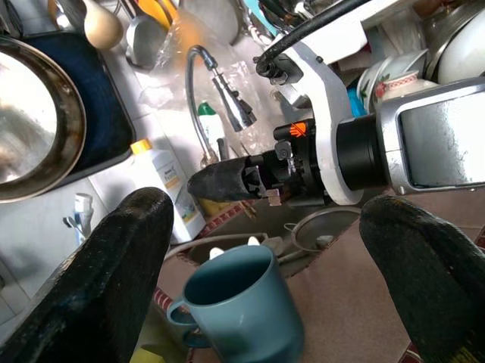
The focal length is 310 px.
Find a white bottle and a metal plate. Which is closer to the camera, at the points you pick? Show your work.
White bottle: pixel (157, 168), depth ≈ 59.2 cm
Metal plate: pixel (42, 119), depth ≈ 49.8 cm
Comparison: 49.8 < 59.2
Closer: metal plate
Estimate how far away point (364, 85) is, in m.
0.71
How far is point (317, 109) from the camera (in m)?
0.19
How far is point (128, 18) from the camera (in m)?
0.62
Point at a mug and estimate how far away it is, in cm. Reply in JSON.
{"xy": [238, 300], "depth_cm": 21.7}
